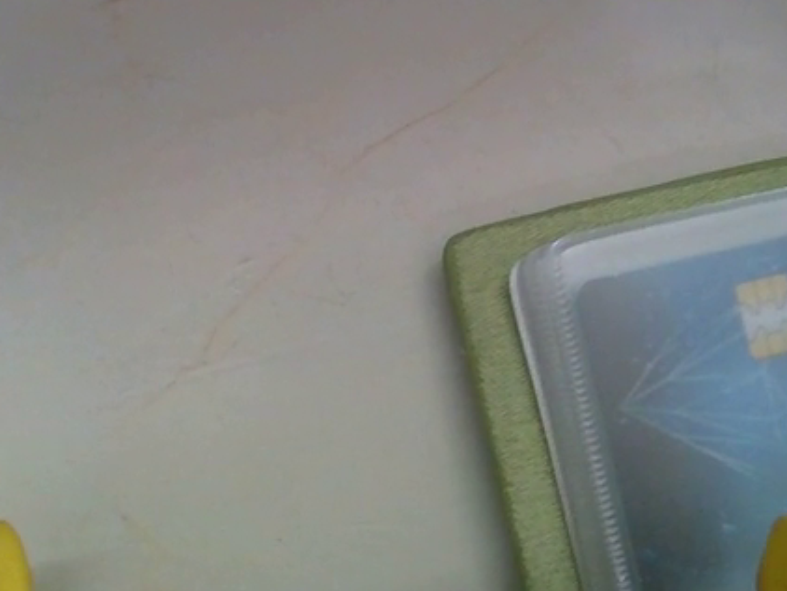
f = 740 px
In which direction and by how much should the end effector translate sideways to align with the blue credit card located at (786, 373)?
Looks like 5.6 cm right.
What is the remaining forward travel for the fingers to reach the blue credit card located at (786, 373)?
1.9 cm from the fingertips.
